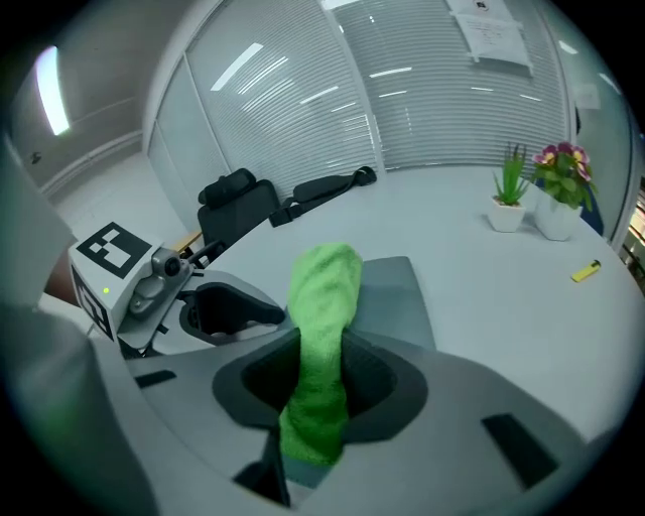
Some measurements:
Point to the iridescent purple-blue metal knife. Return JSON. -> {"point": null}
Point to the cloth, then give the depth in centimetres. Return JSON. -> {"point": [325, 293], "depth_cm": 10.7}
